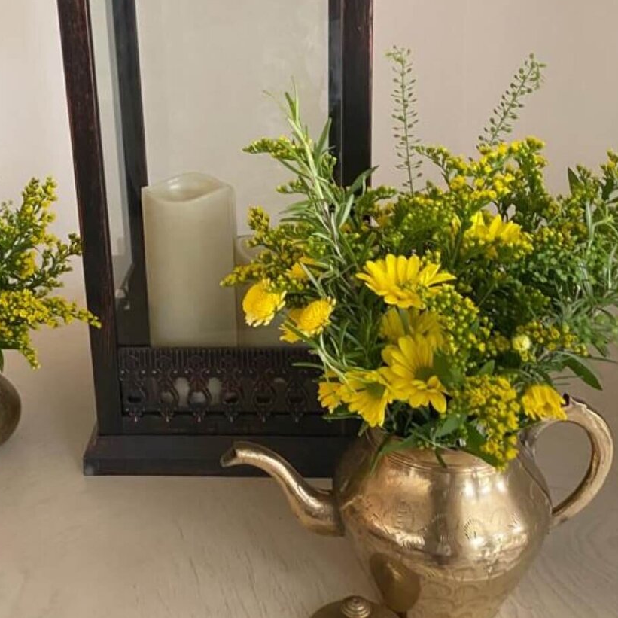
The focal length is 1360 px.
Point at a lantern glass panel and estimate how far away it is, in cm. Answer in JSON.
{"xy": [199, 92], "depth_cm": 105.9}
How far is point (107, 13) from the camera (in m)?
1.059
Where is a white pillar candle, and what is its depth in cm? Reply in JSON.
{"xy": [189, 261], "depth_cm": 109.5}
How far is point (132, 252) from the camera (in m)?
1.108
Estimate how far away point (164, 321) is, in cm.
110.6
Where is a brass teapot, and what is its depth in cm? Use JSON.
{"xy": [439, 519], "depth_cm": 89.0}
